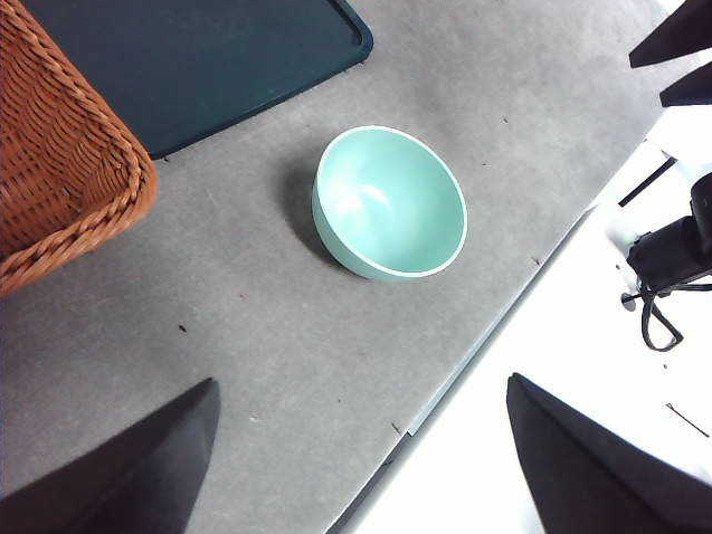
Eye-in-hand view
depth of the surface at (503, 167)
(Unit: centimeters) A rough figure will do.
It's roughly 50 cm from the lens.
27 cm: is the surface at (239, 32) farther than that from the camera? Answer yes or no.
yes
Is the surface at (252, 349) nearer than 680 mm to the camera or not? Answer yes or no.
yes
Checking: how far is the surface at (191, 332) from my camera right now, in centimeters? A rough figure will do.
Around 32 cm.
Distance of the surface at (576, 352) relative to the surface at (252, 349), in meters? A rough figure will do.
They're about 0.29 m apart.
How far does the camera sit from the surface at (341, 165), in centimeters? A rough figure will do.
About 39 cm from the camera.
